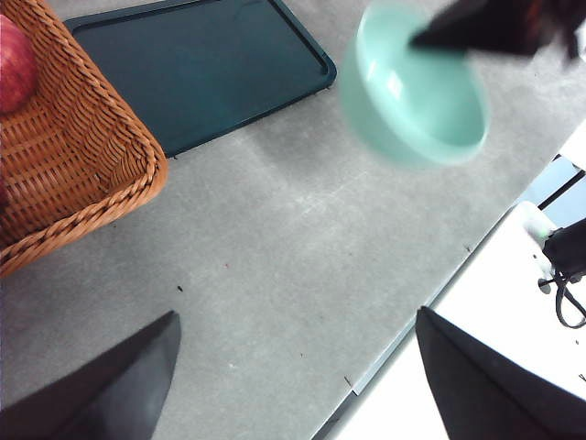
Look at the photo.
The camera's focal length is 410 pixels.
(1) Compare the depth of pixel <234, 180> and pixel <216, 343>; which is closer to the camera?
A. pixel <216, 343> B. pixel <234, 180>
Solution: A.
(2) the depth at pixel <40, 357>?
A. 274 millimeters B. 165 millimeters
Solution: A.
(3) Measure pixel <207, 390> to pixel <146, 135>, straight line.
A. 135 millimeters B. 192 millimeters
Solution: B.
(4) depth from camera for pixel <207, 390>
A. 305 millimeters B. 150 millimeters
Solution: A.
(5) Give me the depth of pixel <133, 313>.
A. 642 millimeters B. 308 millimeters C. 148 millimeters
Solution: B.
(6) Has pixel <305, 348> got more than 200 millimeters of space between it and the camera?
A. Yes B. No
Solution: A.
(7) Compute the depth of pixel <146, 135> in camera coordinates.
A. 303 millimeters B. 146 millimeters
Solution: A.
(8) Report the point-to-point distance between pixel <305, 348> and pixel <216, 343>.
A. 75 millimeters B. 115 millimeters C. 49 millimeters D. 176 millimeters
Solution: A.
